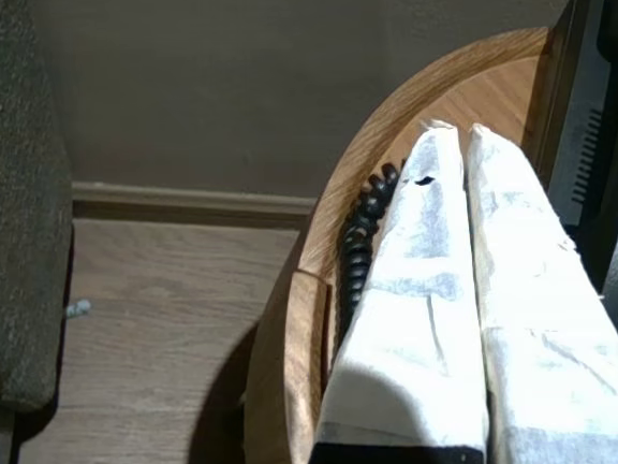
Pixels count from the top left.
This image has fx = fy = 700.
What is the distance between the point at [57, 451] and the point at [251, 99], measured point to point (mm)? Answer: Around 471 mm, point to point.
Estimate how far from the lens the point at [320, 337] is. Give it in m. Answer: I'd estimate 0.314 m.
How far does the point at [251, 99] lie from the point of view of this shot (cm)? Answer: 64.1 cm.
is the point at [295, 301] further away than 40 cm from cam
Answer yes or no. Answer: No.
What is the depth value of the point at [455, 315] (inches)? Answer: It's roughly 3.5 in from the lens.
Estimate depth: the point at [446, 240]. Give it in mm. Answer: 101 mm.
